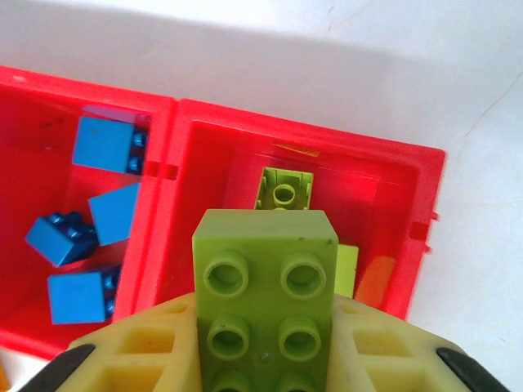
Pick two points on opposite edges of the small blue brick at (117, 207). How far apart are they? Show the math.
Real size ~ 3.1 cm
Edges: (113, 191), (125, 238)
Size in pixels = sqrt((125 - 113)**2 + (238 - 191)**2) = 49 px
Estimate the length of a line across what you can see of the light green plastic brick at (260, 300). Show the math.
Real size ~ 3.0 cm
Edges: (196, 300), (332, 300)
Size in pixels = 332 - 196 = 136 px
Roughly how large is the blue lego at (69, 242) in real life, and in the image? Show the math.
Real size ~ 4.0 cm
Edges: (41, 217), (87, 257)
Size in pixels = sqrt((87 - 41)**2 + (257 - 217)**2) = 61 px
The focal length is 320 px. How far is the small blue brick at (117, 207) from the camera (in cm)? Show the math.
Distance from the camera = focal length * real size / size in pixels = 320 * 3.1 / 49 = 20.2 cm
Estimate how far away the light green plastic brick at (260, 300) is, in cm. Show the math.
Distance from the camera = focal length * real size / size in pixels = 320 * 3.0 / 136 = 7.1 cm
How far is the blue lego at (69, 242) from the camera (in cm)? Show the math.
Distance from the camera = focal length * real size / size in pixels = 320 * 4.0 / 61 = 21.0 cm
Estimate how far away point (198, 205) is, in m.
0.177
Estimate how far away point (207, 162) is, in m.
0.178
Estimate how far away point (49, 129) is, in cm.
21.6
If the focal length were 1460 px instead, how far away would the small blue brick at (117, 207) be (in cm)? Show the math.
Distance from the camera = focal length * real size / size in pixels = 1460 * 3.1 / 49 = 92.4 cm
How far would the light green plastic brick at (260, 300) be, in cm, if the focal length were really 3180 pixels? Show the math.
Distance from the camera = focal length * real size / size in pixels = 3180 * 3.0 / 136 = 70.1 cm
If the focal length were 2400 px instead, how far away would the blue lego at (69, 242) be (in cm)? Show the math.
Distance from the camera = focal length * real size / size in pixels = 2400 * 4.0 / 61 = 157.4 cm
